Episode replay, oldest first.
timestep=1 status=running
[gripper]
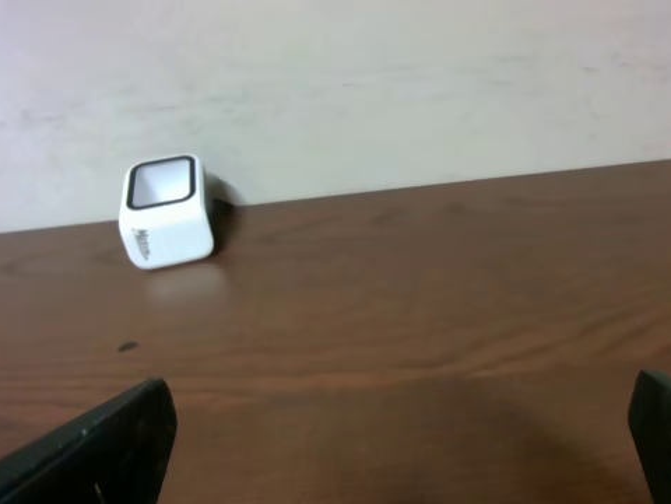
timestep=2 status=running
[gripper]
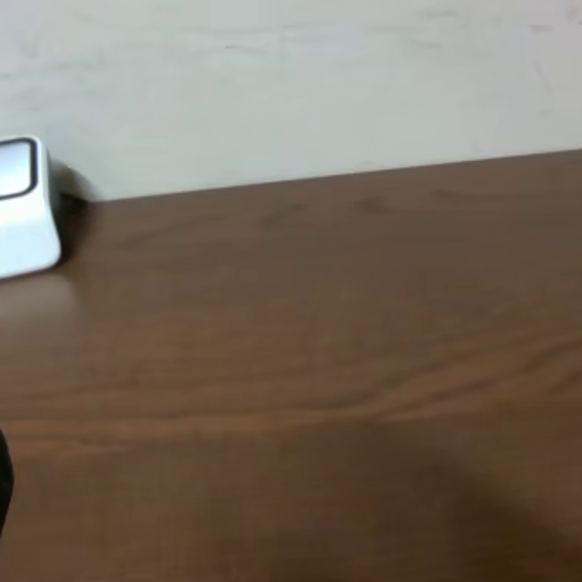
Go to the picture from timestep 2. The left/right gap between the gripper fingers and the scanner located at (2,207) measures 23.6 cm to the left.
